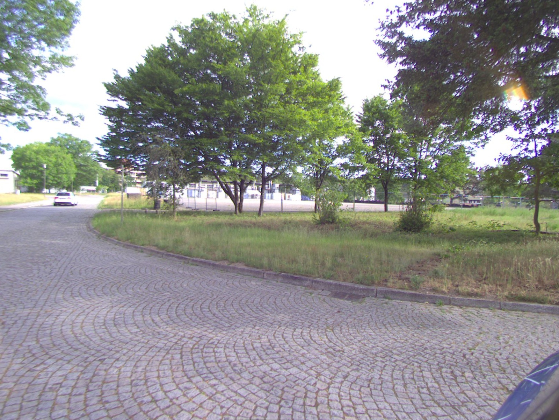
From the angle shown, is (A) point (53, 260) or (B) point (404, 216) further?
(B) point (404, 216)

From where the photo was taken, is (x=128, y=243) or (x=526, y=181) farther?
(x=526, y=181)

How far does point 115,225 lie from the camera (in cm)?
1220

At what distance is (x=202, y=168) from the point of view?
64.0ft

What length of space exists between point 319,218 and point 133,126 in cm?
1025

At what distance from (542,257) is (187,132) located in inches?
727

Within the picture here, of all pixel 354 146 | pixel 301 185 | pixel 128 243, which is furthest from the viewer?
pixel 354 146

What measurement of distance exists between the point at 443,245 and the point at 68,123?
956 inches

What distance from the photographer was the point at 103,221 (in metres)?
14.2

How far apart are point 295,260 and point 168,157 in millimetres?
11468

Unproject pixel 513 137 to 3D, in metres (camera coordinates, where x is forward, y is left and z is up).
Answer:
(13.34, -8.55, 2.57)

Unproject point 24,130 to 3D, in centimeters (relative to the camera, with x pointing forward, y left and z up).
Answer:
(2678, 2067, 625)

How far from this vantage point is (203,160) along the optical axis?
1878cm

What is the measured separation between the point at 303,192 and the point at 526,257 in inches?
594

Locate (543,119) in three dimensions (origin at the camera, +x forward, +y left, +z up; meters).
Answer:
(12.05, -8.70, 2.89)

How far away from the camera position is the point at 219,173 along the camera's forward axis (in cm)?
1782

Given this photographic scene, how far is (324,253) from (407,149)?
71.5 ft

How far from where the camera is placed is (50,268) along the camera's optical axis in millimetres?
6275

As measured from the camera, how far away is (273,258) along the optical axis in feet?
24.8

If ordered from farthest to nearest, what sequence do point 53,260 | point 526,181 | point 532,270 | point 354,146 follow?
point 354,146 > point 526,181 > point 53,260 > point 532,270

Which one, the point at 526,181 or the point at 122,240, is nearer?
the point at 122,240

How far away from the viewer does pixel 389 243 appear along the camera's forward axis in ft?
32.0

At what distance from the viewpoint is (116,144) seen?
711 inches
